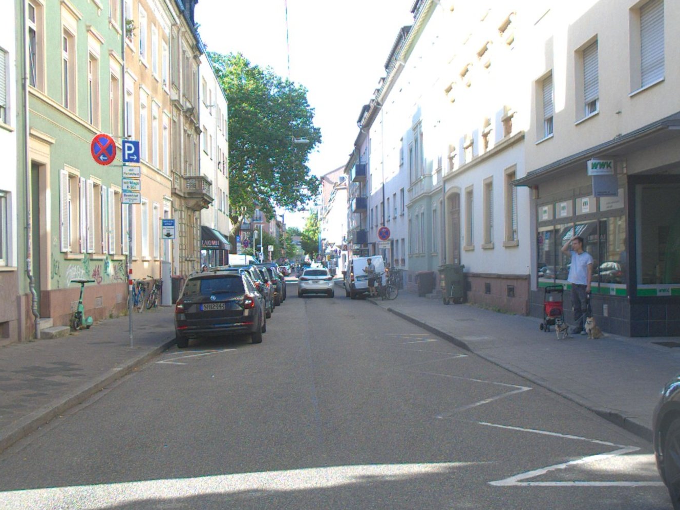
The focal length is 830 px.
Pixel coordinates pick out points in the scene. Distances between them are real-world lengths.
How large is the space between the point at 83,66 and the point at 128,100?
21.2 ft

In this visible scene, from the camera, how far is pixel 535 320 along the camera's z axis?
20329 millimetres

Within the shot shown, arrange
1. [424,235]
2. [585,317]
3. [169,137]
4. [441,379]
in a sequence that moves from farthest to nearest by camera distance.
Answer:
[424,235]
[169,137]
[585,317]
[441,379]

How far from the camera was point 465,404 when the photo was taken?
934 cm

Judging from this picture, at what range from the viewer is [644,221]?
681 inches

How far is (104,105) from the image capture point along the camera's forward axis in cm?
2405

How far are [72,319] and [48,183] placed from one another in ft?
11.1

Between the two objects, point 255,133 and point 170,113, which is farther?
point 255,133

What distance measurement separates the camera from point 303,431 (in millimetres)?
7795

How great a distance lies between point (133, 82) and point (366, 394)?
20704mm

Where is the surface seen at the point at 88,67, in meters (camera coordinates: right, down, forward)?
(-6.81, -4.85, 22.29)

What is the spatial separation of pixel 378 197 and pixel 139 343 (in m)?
45.9

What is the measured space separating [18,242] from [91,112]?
7.64 m

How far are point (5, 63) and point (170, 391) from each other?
8.79 meters

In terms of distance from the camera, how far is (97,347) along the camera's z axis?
16.0 meters

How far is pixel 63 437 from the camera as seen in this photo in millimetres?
8018

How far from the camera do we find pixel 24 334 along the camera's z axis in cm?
1657

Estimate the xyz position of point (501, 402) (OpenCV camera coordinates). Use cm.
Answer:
(183, 159, 938)

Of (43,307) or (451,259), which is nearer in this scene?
(43,307)

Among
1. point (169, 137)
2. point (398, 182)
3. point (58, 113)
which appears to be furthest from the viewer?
point (398, 182)

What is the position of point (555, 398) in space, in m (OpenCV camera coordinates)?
(2.53, 1.61, 9.75)

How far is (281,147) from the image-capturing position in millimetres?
79713
